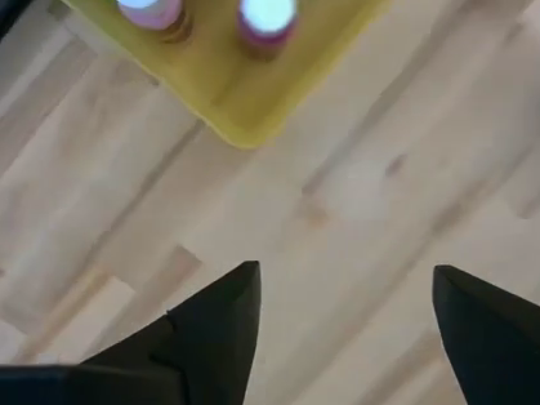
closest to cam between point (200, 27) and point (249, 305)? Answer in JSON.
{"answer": "point (249, 305)"}
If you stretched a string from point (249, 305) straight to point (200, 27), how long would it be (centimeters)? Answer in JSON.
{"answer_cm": 26.6}
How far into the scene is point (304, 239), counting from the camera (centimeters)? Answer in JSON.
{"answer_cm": 34.4}
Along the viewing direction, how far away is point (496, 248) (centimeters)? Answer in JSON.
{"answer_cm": 35.3}
